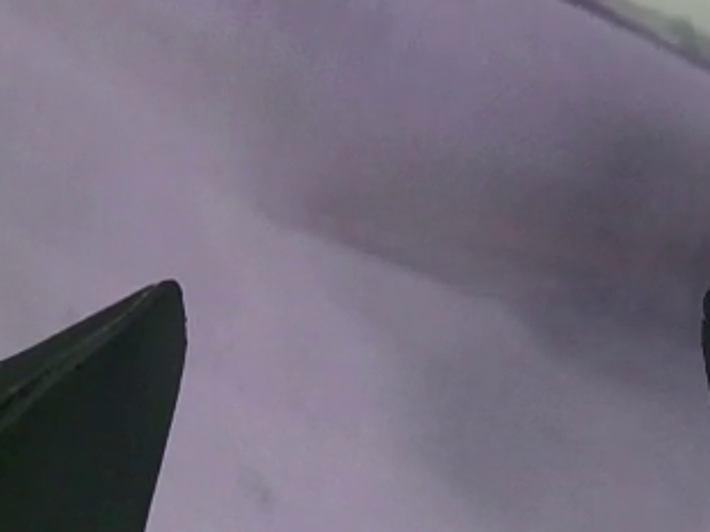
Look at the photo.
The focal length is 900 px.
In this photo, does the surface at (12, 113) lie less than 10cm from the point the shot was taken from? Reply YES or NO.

NO

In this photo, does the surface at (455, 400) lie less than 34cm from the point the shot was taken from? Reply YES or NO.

YES

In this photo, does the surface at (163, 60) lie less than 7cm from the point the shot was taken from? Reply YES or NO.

NO

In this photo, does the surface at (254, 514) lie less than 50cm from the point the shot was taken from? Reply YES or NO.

YES

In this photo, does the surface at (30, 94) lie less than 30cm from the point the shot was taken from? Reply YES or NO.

YES

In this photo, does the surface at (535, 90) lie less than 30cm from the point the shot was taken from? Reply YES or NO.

YES

